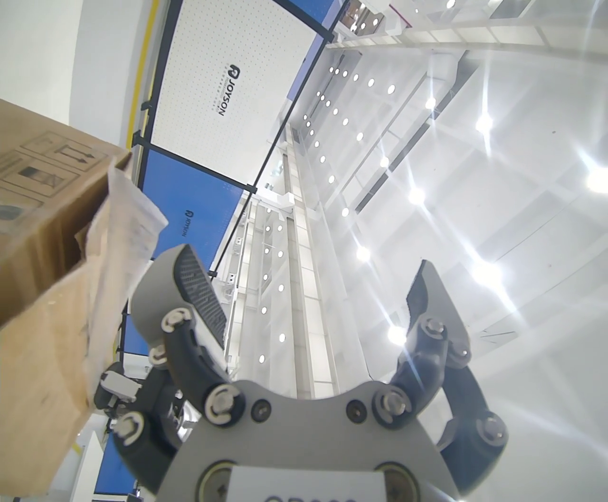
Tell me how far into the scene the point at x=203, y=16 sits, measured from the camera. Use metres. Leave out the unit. 1.489
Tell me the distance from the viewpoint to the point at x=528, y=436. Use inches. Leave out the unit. 134.5
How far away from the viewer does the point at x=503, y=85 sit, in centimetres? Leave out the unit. 520.4
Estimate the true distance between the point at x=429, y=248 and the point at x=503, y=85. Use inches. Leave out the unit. 176.8
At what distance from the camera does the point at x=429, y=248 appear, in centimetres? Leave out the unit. 595.0
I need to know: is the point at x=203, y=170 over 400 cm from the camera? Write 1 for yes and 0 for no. 0
